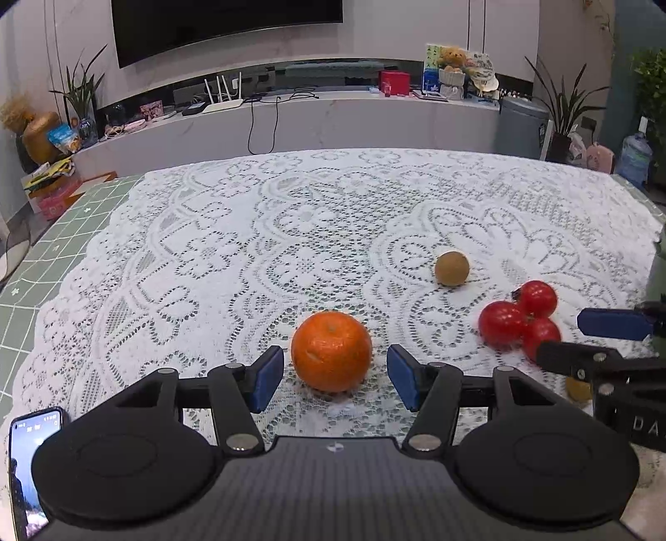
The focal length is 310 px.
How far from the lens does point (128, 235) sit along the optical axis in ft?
0.985

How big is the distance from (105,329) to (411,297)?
244mm

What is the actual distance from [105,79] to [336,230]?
1.993m

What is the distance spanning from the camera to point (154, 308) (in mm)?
217

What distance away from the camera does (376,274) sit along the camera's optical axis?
0.238 m

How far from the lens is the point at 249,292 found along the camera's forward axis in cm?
22.8

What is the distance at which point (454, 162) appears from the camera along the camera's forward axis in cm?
40.8

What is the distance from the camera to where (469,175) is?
1.239 ft

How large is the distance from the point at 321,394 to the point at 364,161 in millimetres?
333

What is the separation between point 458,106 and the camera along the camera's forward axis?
1.275 m

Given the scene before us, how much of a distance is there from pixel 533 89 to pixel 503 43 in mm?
368

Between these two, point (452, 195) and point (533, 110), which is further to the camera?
point (533, 110)

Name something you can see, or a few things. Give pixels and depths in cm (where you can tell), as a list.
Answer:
- orange (331,352): 15.0 cm
- phone (29,458)
- lace cloth (250,232)

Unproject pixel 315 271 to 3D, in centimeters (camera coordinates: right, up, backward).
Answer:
(-1.5, 0.5, -24.4)

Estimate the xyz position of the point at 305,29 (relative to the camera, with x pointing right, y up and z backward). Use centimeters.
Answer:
(-14.8, 125.7, -119.7)

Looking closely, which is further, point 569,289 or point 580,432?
point 569,289

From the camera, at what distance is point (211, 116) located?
4.135 feet

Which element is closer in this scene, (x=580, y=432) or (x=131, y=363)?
(x=580, y=432)
